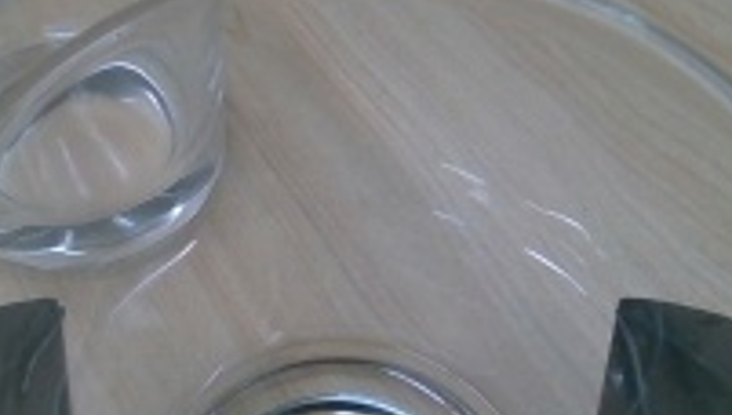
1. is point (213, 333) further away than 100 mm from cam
yes
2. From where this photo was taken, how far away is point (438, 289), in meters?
0.146 m
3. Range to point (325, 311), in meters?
0.144 m
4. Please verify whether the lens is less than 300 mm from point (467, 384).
yes
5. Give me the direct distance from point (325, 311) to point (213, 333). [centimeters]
2.1 cm
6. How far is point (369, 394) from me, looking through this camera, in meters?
0.132 m
